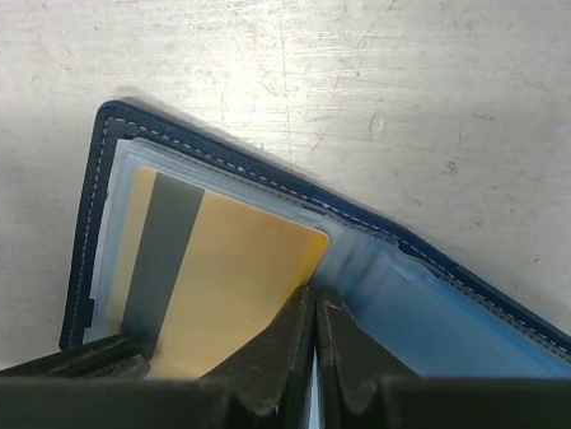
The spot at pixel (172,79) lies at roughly 0.129 m from the camera.
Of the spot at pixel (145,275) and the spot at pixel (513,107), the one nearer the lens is the spot at pixel (513,107).
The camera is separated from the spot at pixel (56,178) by 0.152 m.
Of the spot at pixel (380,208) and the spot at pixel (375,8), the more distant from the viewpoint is the spot at pixel (380,208).
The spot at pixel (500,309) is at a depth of 0.137 m.
